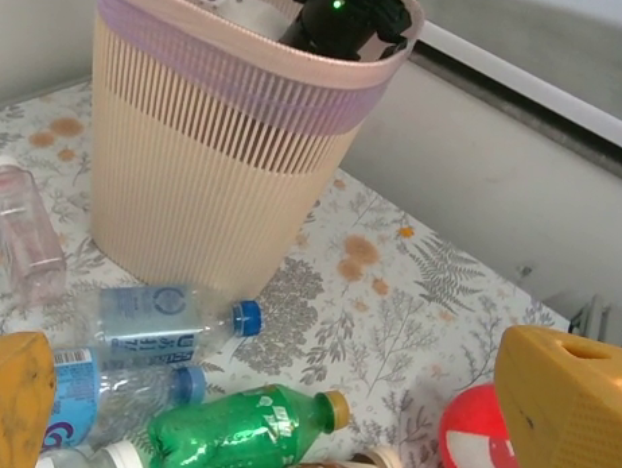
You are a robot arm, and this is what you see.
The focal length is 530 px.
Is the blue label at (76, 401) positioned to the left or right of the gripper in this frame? left
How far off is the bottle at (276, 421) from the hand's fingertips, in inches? 13.3
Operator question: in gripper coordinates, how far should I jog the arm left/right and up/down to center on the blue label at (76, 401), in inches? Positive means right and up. (-5.1, -9.0)
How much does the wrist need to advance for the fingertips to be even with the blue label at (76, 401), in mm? 179
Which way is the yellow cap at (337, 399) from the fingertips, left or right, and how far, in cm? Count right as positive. +5.6
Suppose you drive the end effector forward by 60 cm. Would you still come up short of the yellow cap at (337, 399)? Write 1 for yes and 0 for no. 0
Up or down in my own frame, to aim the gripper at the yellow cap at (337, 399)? down
